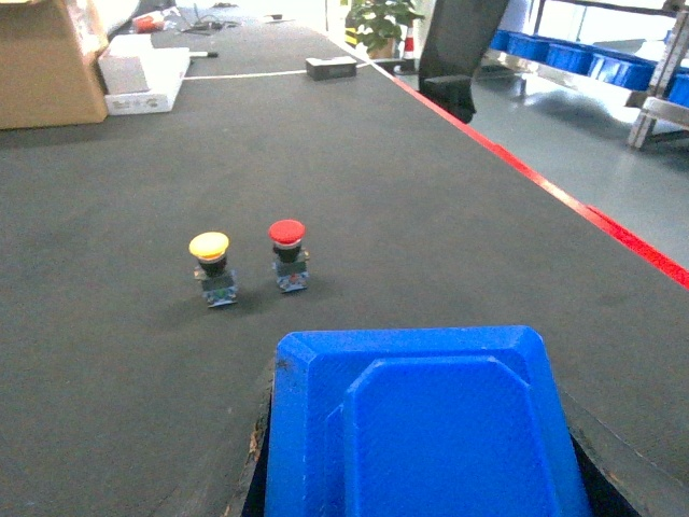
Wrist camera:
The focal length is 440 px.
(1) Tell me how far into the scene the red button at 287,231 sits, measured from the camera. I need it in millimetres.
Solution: 462 mm
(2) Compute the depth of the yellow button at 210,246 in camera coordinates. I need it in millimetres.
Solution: 443 mm
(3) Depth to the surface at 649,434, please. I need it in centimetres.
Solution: 36.2 cm
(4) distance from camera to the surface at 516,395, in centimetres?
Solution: 6.8 cm
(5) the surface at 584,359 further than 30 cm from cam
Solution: yes
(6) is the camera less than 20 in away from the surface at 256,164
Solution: no
